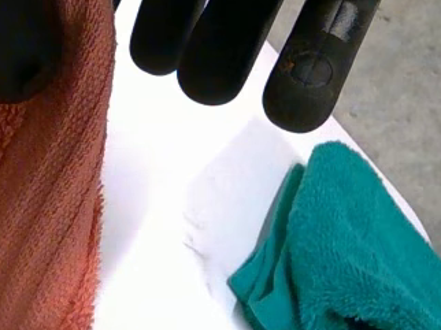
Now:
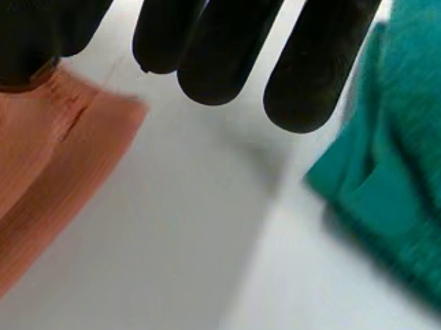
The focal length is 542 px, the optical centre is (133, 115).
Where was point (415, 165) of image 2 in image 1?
[295, 294]
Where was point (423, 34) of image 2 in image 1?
[319, 207]
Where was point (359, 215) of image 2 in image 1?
[257, 316]
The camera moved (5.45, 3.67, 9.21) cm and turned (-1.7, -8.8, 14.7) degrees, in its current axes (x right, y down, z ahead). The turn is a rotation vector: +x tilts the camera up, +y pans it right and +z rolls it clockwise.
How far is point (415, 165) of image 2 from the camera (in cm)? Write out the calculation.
Match in image 1: (295, 294)
Lens distortion: small
Without the rotation = (295, 294) rotated by (1.7, 8.8, -14.7) degrees = (430, 227)
Shift in y = 227 − 165 = 62 px
Pixels from centre = 227 − 115 = 112 px
Depth = (focal length × move down − pixels from centre × move ahead) / shift = (542 × 3.67 − 112 × 9.21) / 62 = (1989.14 − 1031.52) / 62 = 957.62 / 62 = 15.4 cm
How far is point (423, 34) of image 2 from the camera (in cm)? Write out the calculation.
Match in image 1: (319, 207)
Lens distortion: small
Without the rotation = (319, 207) rotated by (1.7, 8.8, -14.7) degrees = (433, 132)
Shift in y = 132 − 34 = 98 px
Pixels from centre = 132 − 115 = 17 px
Depth = (focal length × move down − pixels from centre × move ahead) / shift = (542 × 3.67 − 17 × 9.21) / 98 = (1989.14 − 156.57) / 98 = 1832.57 / 98 = 18.7 cm
